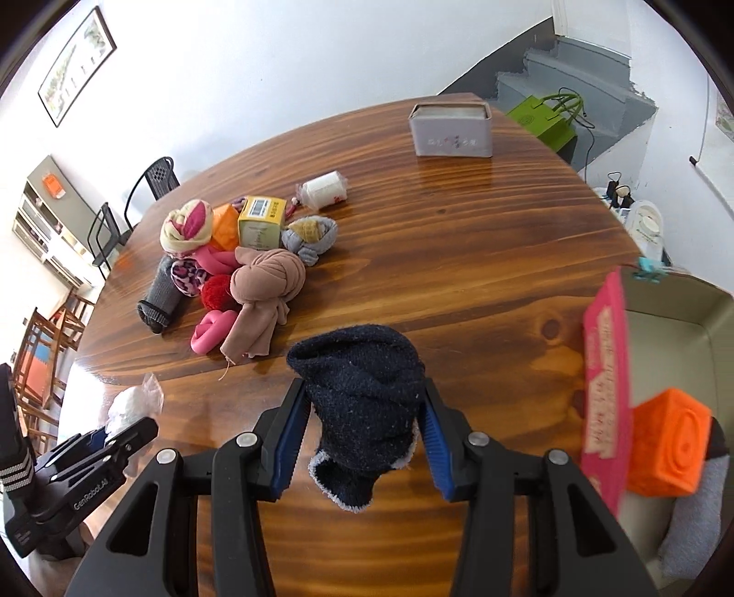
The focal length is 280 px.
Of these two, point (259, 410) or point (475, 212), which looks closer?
point (259, 410)

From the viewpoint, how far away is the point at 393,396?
0.092 meters

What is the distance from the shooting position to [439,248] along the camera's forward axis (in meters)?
0.245

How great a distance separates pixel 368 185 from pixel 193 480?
0.349 meters

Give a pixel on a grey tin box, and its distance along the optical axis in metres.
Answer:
[452,131], 0.295 metres

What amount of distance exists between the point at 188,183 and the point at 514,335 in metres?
0.827

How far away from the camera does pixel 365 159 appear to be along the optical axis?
1.240 ft

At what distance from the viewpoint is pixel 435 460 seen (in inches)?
3.04

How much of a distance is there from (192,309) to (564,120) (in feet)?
3.935

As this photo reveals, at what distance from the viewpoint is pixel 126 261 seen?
49.8 cm

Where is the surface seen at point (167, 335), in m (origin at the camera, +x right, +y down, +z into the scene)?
(-0.244, 0.028, 0.293)

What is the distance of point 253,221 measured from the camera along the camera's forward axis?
254mm

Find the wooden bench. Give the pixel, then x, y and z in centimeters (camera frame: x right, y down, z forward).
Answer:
[459, 257], at (8.6, -4.9, 23.4)

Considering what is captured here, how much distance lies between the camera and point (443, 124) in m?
0.290

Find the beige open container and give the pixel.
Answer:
(697,322)

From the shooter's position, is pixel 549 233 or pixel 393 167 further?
pixel 393 167

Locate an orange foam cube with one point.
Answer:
(665, 450)

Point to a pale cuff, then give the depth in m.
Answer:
[406,457], 0.098 m

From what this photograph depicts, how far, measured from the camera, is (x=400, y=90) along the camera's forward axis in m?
1.317

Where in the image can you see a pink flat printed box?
(606, 395)

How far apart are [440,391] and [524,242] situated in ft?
0.525

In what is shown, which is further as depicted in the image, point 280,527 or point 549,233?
point 549,233

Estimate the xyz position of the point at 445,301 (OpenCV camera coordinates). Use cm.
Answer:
(6.6, -0.9, 21.5)
